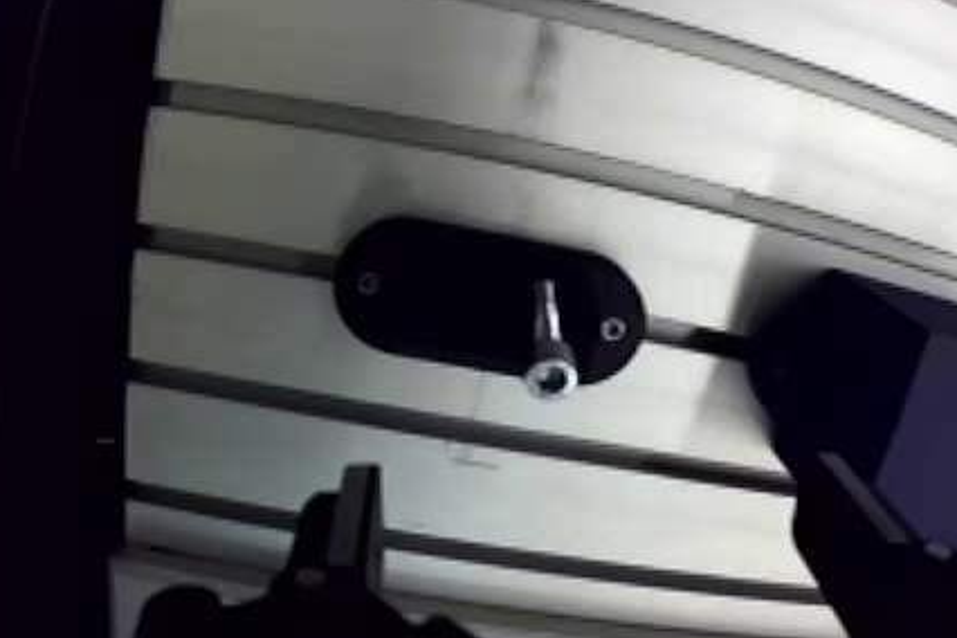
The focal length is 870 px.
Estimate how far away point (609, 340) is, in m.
0.28
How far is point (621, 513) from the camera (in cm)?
32.2
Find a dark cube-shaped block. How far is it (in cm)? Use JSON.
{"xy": [944, 405], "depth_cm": 23.0}
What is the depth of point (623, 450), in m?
0.32
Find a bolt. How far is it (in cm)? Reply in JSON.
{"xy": [549, 342], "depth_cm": 25.0}
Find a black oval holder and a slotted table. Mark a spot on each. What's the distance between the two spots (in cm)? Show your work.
Black oval holder: pixel (416, 304), depth ~ 27.6 cm
Slotted table: pixel (616, 93), depth ~ 26.4 cm
Difference across the image ~ 9.4 cm
Depth difference = 27.6 - 26.4 = 1.2 cm
Straight-line distance = sqrt(difference across the image**2 + depth difference**2) = sqrt(9.4**2 + 1.2**2) = 9.5 cm
